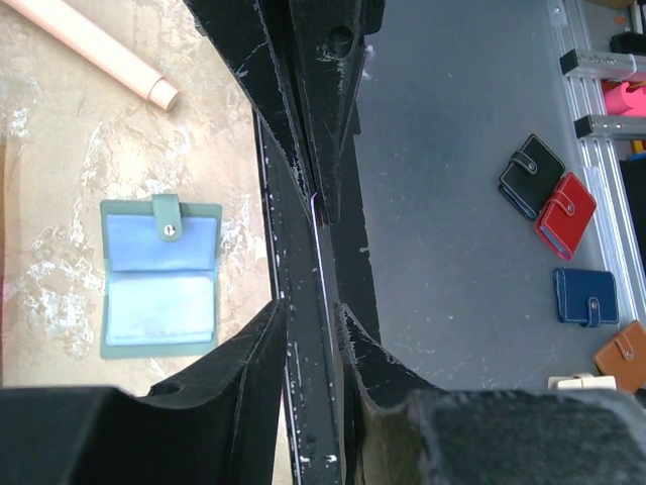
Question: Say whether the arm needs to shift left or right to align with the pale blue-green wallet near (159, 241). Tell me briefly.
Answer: Left.

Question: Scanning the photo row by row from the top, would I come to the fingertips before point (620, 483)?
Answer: Yes.

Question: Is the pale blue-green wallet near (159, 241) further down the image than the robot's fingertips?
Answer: No.

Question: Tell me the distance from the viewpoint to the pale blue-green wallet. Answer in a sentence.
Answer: It's about 36.4 cm away.

